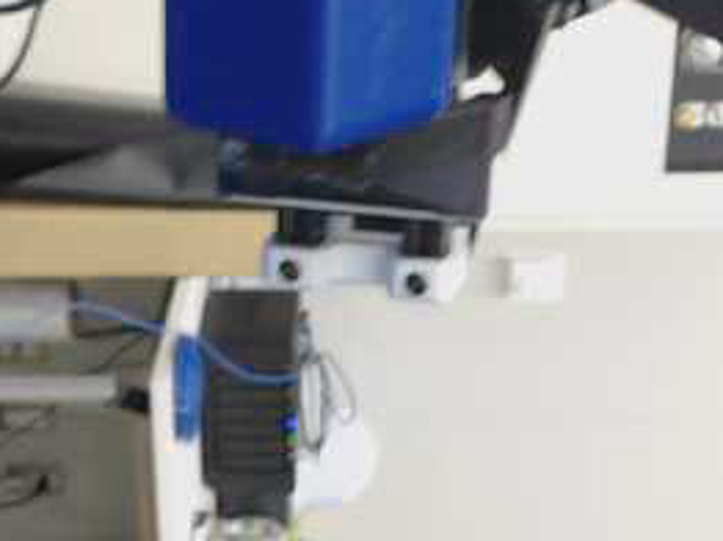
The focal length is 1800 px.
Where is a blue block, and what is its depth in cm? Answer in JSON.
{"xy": [310, 6], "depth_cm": 29.5}
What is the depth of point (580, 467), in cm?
315.4
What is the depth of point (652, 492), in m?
3.144
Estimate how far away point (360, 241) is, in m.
0.399
